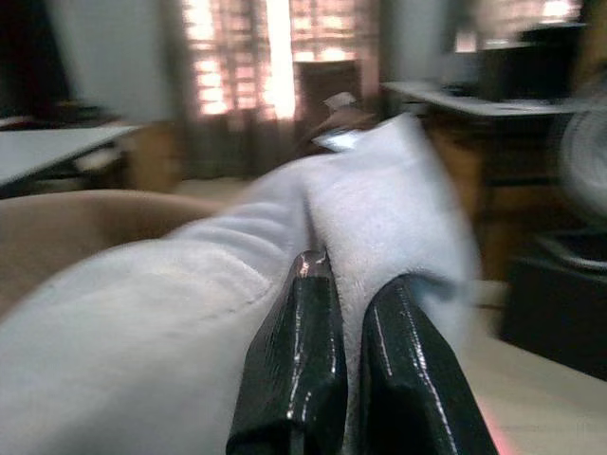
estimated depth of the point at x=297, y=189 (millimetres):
129
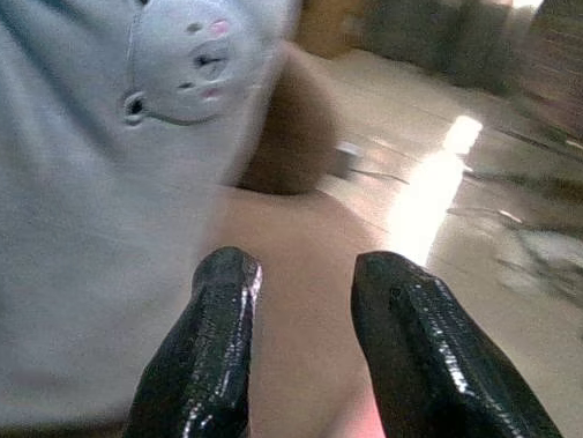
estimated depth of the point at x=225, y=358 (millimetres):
64
